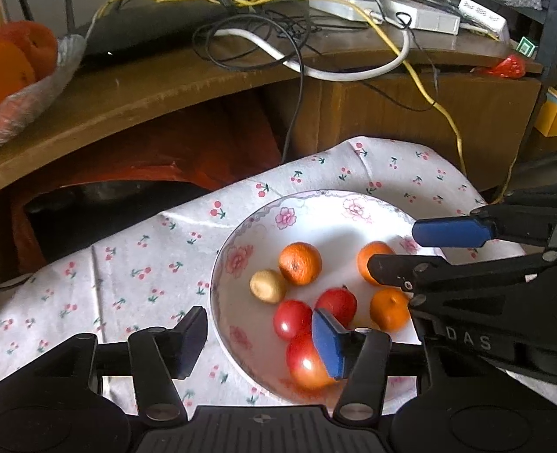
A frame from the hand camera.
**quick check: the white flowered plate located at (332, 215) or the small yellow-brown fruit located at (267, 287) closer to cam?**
The small yellow-brown fruit.

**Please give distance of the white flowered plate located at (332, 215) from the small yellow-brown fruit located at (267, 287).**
93 mm.

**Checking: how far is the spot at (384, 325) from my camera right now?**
219 mm.

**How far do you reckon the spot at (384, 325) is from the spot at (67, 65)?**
310 mm.

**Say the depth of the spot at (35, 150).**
187 mm.

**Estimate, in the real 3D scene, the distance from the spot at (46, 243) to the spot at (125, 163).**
131 mm.

